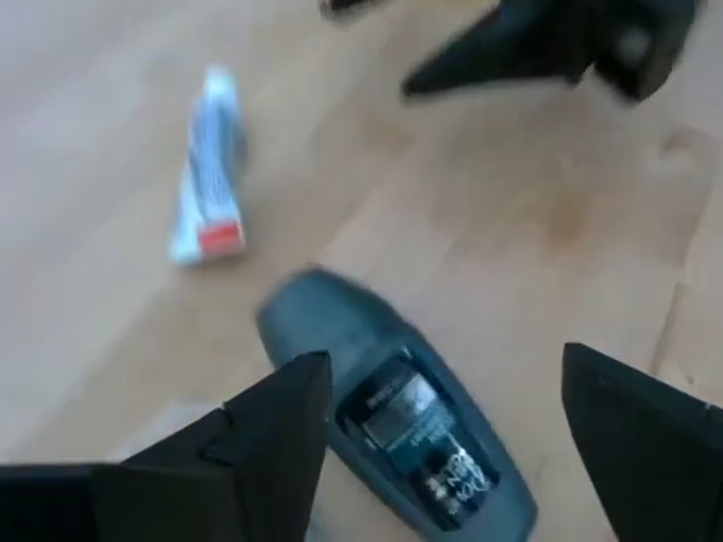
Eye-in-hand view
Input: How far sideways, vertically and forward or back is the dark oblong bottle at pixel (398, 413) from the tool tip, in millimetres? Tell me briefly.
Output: Roughly 10 mm left, 29 mm down and 21 mm forward.
